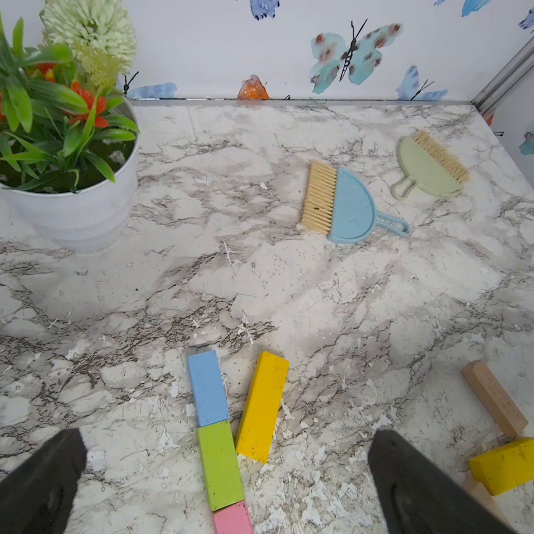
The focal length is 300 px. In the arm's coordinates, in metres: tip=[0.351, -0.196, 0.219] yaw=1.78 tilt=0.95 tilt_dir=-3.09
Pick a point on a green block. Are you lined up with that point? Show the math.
Green block: at (221, 471)
Where the gripper would land, going straight down: (177, 437)
Error right in the picture ≈ 0.039 m
Error up in the picture ≈ -0.025 m
Picture right, in the arm's axes = (cos(yaw), sin(yaw)) = (cos(1.78), sin(1.78)) = (-0.208, 0.978)
Picture up, in the arm's axes = (-sin(yaw), cos(yaw)) = (-0.978, -0.208)
Move = error right × picture right + error up × picture up = 0.039 × (-0.208, 0.978) + (-0.025) × (-0.978, -0.208) = (0.016, 0.043) m
New position = tip + move = (0.351, -0.196) + (0.016, 0.043) = (0.367, -0.153) m
Distance to move = √(0.016² + 0.043²) = 0.046 m
Lined up (within 0.02 m)? 0.046 ≥ 0.02, so no
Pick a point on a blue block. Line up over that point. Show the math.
Blue block: at (209, 394)
Where the gripper would land, going straight down: (177, 437)
Error right in the picture ≈ 0.027 m
Error up in the picture ≈ 0.033 m
Picture right, in the arm's axes = (cos(yaw), sin(yaw)) = (cos(1.78), sin(1.78)) = (-0.208, 0.978)
Picture up, in the arm's axes = (-sin(yaw), cos(yaw)) = (-0.978, -0.208)
Move = error right × picture right + error up × picture up = 0.027 × (-0.208, 0.978) + 0.033 × (-0.978, -0.208) = (-0.038, 0.020) m
New position = tip + move = (0.351, -0.196) + (-0.038, 0.020) = (0.313, -0.176) m
Distance to move = √((-0.038)² + 0.020²) = 0.043 m
Already lined up (within 0.02 m)? 0.043 ≥ 0.02, so no
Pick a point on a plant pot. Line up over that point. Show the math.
Plant pot: at (82, 219)
Where the gripper would land, going straight down: (177, 437)
Error right in the picture ≈ -0.094 m
Error up in the picture ≈ 0.151 m
Picture right, in the arm's axes = (cos(yaw), sin(yaw)) = (cos(1.78), sin(1.78)) = (-0.208, 0.978)
Picture up, in the arm's axes = (-sin(yaw), cos(yaw)) = (-0.978, -0.208)
Move = error right × picture right + error up × picture up = -0.094 × (-0.208, 0.978) + 0.151 × (-0.978, -0.208) = (-0.128, -0.123) m
New position = tip + move = (0.351, -0.196) + (-0.128, -0.123) = (0.223, -0.319) m
Distance to move = √((-0.128)² + (-0.123)²) = 0.178 m
Already lined up (within 0.02 m)? 0.178 ≥ 0.02, so no
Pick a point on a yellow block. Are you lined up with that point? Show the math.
Yellow block: at (518, 462)
Where the gripper would land, going straight down: (177, 437)
Error right in the picture ≈ 0.357 m
Error up in the picture ≈ -0.025 m
Picture right, in the arm's axes = (cos(yaw), sin(yaw)) = (cos(1.78), sin(1.78)) = (-0.208, 0.978)
Picture up, in the arm's axes = (-sin(yaw), cos(yaw)) = (-0.978, -0.208)
Move = error right × picture right + error up × picture up = 0.357 × (-0.208, 0.978) + (-0.025) × (-0.978, -0.208) = (-0.050, 0.354) m
New position = tip + move = (0.351, -0.196) + (-0.050, 0.354) = (0.301, 0.158) m
Distance to move = √((-0.050)² + 0.354²) = 0.358 m
Lined up (within 0.02 m)? 0.358 ≥ 0.02, so no
